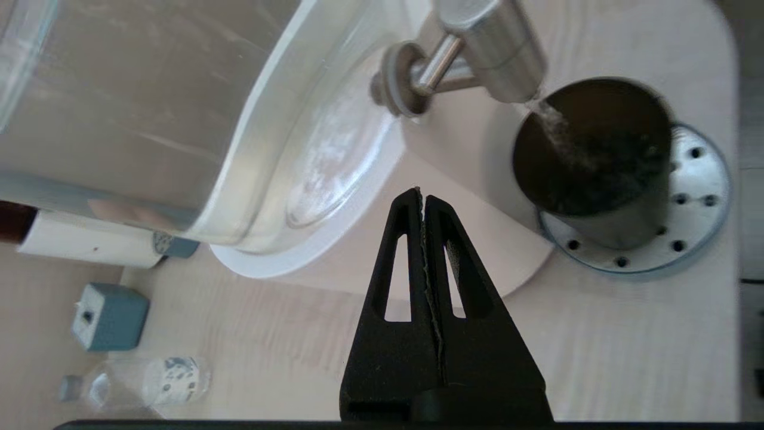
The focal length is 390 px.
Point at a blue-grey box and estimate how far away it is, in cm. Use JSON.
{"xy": [111, 317], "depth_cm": 77.6}
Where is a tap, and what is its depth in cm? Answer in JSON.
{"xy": [495, 48], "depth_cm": 13.3}
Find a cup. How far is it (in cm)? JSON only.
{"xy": [597, 148], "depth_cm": 22.7}
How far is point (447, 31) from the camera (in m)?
0.131
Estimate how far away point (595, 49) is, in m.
0.360
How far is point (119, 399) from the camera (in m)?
0.550
